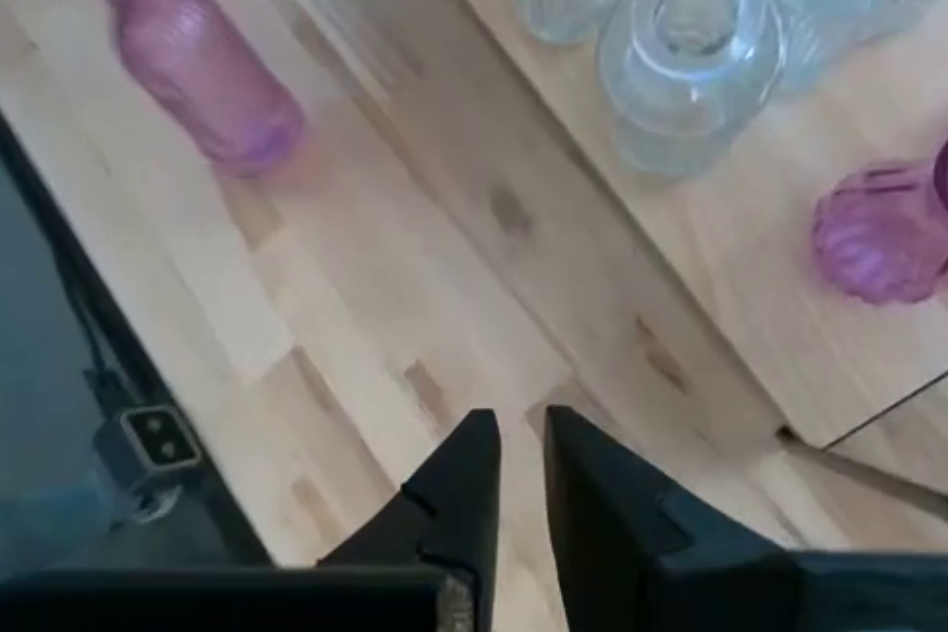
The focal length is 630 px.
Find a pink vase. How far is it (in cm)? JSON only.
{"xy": [189, 57], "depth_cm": 32.0}
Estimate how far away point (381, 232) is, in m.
0.40
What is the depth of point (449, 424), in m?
0.38
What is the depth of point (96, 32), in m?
0.46
